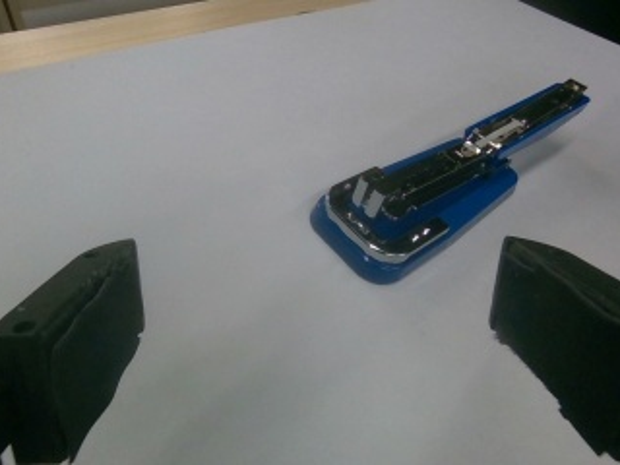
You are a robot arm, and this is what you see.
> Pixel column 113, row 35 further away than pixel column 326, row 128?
Yes
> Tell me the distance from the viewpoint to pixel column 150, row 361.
The depth is 16 cm.
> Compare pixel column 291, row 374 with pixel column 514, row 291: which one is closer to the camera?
It's pixel column 514, row 291.
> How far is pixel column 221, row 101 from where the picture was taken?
Roughly 28 cm.
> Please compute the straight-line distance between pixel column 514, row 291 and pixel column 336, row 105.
My estimate is 24 cm.
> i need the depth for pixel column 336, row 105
Around 30 cm.
